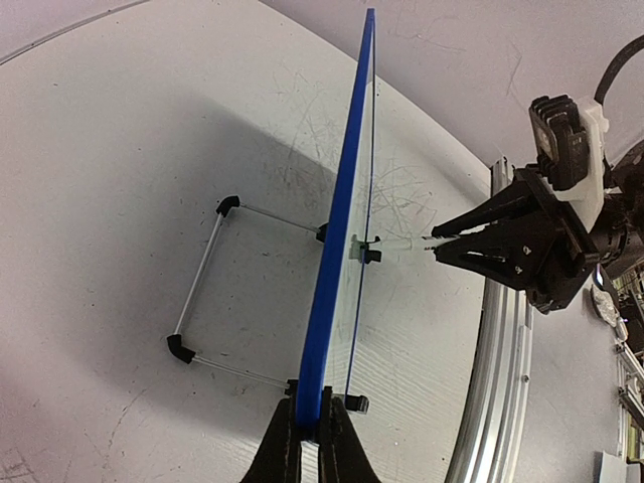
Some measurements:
Prompt: From the camera, how far is the spot at pixel column 295, row 426? Reply in plain English.
Response: It's 76 millimetres away.

Prompt: How far does the camera sit from the spot at pixel column 102, row 100? Reply in plain English.
Response: I'd say 319 millimetres.

Prompt: 400 millimetres — is the spot at pixel column 577, row 174 closer than that to the camera? (Y/N)
Response: Y

Prompt: Am I right that the spot at pixel column 125, row 158 is closer to the camera than the spot at pixel column 372, row 201, or not? (Y/N)
Response: Y

Prompt: what depth is the spot at pixel column 47, row 405 at
Reply in plain English.
Response: The camera is 175 millimetres from the spot at pixel column 47, row 405.

